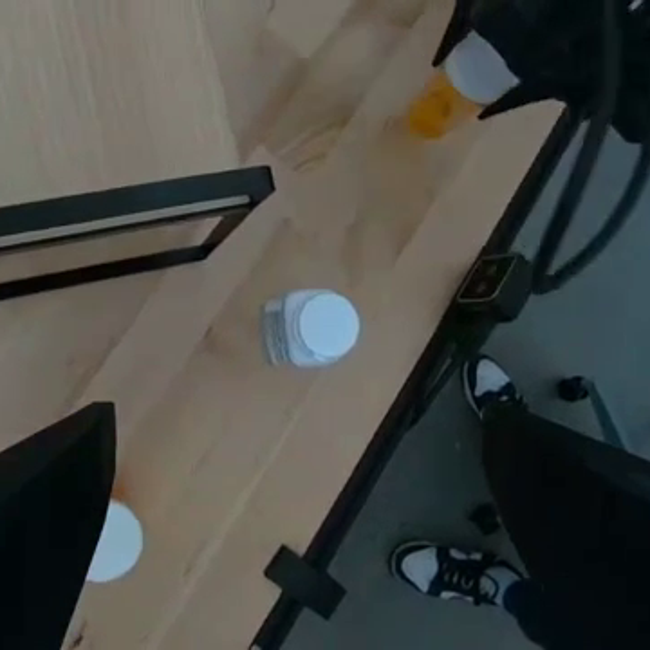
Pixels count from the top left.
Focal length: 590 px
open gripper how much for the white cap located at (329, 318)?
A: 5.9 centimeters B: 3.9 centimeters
B
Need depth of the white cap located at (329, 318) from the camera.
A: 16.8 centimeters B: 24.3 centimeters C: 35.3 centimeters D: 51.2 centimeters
C
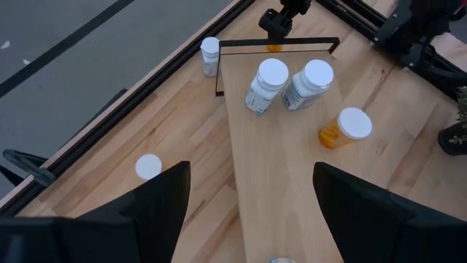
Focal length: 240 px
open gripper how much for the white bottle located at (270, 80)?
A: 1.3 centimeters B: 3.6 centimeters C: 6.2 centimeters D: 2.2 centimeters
B
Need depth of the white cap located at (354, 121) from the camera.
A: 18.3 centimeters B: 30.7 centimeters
B
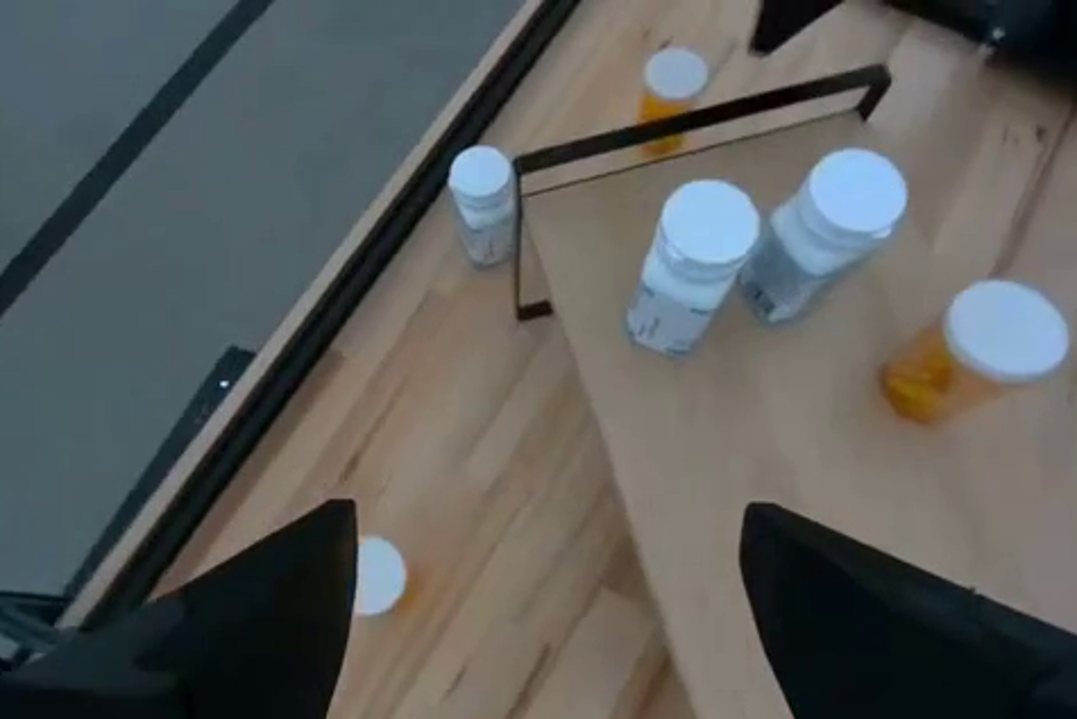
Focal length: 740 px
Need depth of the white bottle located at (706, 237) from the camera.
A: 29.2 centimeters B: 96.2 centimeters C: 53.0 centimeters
A
